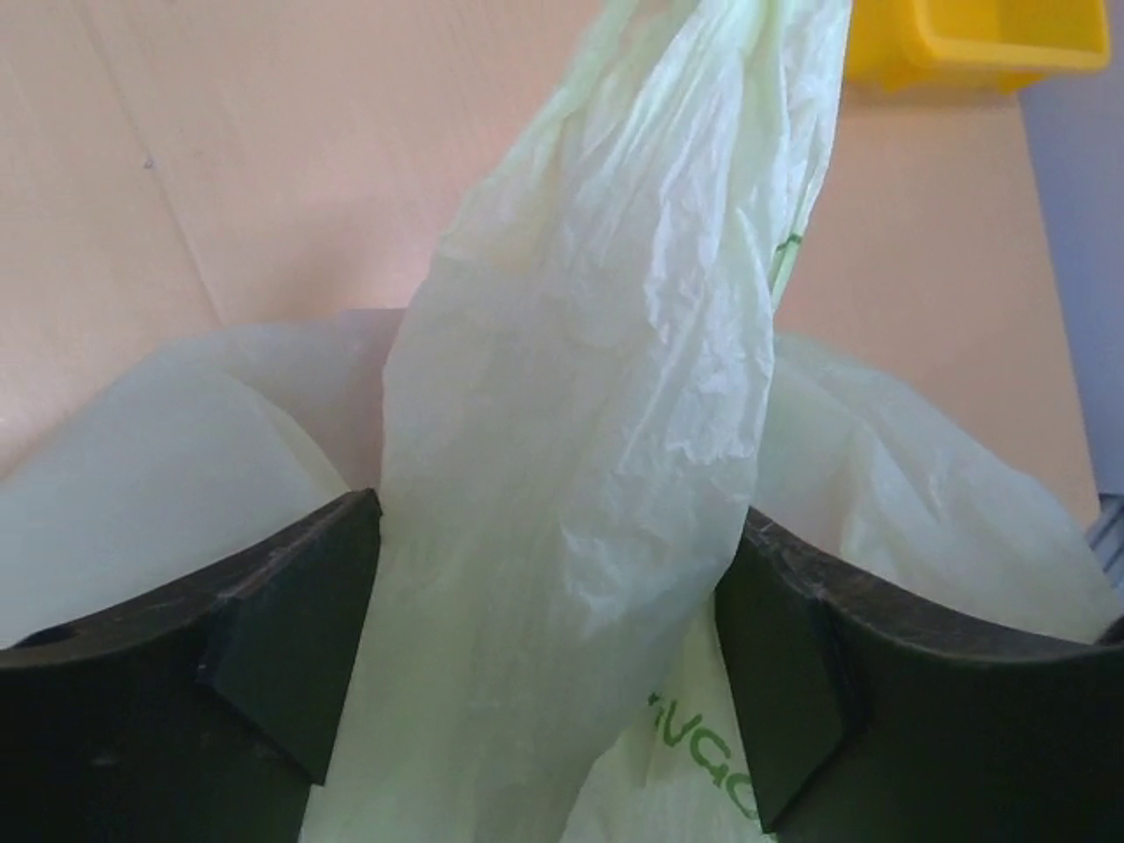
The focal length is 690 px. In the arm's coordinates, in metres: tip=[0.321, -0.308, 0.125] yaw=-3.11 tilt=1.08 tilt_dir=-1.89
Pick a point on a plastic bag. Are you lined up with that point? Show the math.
Plastic bag: pixel (580, 369)
Going straight down, the gripper lands at: (540, 506)
Gap right in the image: about -0.013 m (measured parallel to the ground, though from here the point appears right of the landing spot)
Gap up in the image: about 0.023 m
Image right, in the arm's axes = (cos(yaw), sin(yaw)) = (cos(-3.11), sin(-3.11)) = (-1.000, -0.032)
Image up, in the arm's axes = (-sin(yaw), cos(yaw)) = (0.032, -1.000)
Move = gap right * image right + gap up * image up = -0.013 * (-1.000, -0.032) + 0.023 * (0.032, -1.000) = (0.014, -0.023) m
Goal = tip + move = (0.321, -0.308) + (0.014, -0.023) = (0.335, -0.331) m
Length of the move = sqrt(0.014^2 + (-0.023)^2) = 0.027 m
Lined up (within 0.02 m)? 0.027 >= 0.02, so no
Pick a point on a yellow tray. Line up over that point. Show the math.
Yellow tray: pixel (907, 44)
Going straight down, the gripper lands at: (540, 506)
Gap right in the image: about 0.242 m
Gap up in the image: about 0.226 m
Image right, in the arm's axes = (cos(yaw), sin(yaw)) = (cos(-3.11), sin(-3.11)) = (-1.000, -0.032)
Image up, in the arm's axes = (-sin(yaw), cos(yaw)) = (0.032, -1.000)
Move = gap right * image right + gap up * image up = 0.242 * (-1.000, -0.032) + 0.226 * (0.032, -1.000) = (-0.235, -0.234) m
Goal = tip + move = (0.321, -0.308) + (-0.235, -0.234) = (0.086, -0.542) m
Length of the move = sqrt((-0.235)^2 + (-0.234)^2) = 0.332 m
Lined up already (within 0.02 m)? 0.332 >= 0.02, so no
